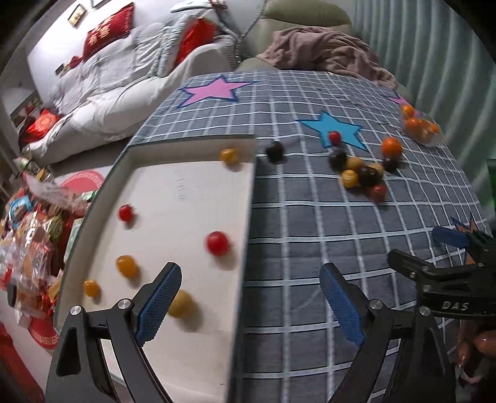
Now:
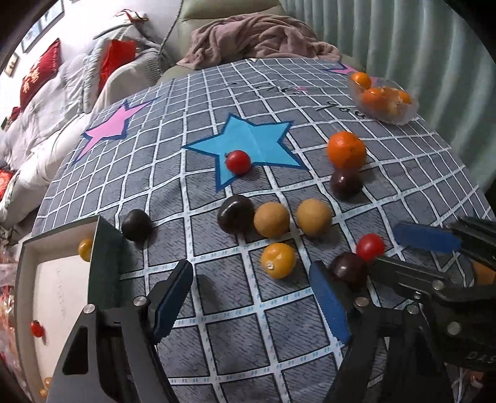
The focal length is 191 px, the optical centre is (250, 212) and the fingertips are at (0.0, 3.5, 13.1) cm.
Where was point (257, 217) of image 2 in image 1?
[350, 161]
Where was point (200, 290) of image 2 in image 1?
[317, 189]
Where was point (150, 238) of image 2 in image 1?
[280, 160]
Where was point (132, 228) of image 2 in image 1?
[274, 151]
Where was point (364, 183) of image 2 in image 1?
[399, 167]
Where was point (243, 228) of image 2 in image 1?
[339, 167]
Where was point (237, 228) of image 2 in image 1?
[336, 166]
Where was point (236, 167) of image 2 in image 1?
[334, 140]
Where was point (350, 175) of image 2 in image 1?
[393, 159]
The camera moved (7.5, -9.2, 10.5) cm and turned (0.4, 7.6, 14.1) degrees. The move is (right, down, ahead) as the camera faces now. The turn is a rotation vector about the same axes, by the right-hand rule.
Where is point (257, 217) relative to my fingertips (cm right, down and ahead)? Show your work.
Match in image 1: (350, 161)
Lens distortion: too large to triangulate
Depth ~ 12.3 cm
Right of the camera = (x - centre x) * depth / focal length = (257 - 250) * 12.3 / 191 = 0.5 cm
Down from the camera = (y - centre y) * depth / focal length = (217 - 212) * 12.3 / 191 = 0.3 cm
Offset = (right, down, depth) - fingertips = (0.5, 0.3, 12.3) - (0.0, 3.5, 13.1) = (0.5, -3.2, -0.8) cm
Between the fingers? no
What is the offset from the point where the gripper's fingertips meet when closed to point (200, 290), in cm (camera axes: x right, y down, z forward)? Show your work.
Match in image 1: (317, 189)
Lens distortion: small
Corrected for the turn = (317, 189) rotated by (-0.4, -7.6, -14.1) degrees = (283, 179)
Parallax in y = 179 - 290 = -111 px
Pixels from centre = 179 - 212 = -33 px
Depth = (focal length * move down - pixels from centre * move ahead) / parallax = (191 * (-9.2) - (-33) * 10.5) / (-111) = (-1757.2 - (-346.5)) / (-111) = -1410.7 / (-111) = 12.7 cm
Right of the camera ~ -3.6 cm
Down from the camera ~ 5.7 cm
Offset = (right, down, depth) - fingertips = (-3.6, 5.7, 12.7) - (0.0, 3.5, 13.1) = (-3.6, 2.2, -0.4) cm
Between the fingers? no
